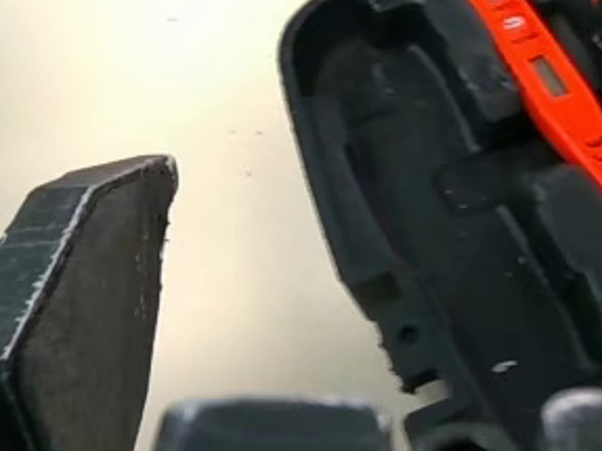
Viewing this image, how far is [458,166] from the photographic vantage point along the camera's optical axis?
0.797 feet

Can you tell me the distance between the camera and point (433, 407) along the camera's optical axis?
181 mm

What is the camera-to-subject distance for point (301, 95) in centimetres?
24.2

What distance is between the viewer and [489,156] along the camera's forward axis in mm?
243

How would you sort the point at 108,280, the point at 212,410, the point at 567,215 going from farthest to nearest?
the point at 567,215
the point at 108,280
the point at 212,410

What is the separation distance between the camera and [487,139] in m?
0.241

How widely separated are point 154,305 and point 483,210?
0.505 feet

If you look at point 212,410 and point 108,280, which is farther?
point 108,280

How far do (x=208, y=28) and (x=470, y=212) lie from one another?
127mm

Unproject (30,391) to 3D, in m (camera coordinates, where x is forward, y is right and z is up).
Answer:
(0.064, -0.020, -0.012)

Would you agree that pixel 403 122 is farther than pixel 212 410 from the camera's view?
Yes

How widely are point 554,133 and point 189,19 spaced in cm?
14.6

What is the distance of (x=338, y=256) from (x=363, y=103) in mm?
67

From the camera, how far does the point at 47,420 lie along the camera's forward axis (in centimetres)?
6.6

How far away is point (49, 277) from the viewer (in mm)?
68

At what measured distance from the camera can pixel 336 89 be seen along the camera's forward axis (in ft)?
0.852

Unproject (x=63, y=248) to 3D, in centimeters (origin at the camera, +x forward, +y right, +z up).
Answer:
(7.2, -2.0, -0.2)

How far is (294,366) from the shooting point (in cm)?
22.5

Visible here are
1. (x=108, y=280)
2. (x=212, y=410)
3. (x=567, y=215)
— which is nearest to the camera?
(x=212, y=410)

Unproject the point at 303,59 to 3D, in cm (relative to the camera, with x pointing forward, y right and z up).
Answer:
(25.9, 0.1, 5.2)

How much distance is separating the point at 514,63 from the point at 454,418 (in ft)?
0.364
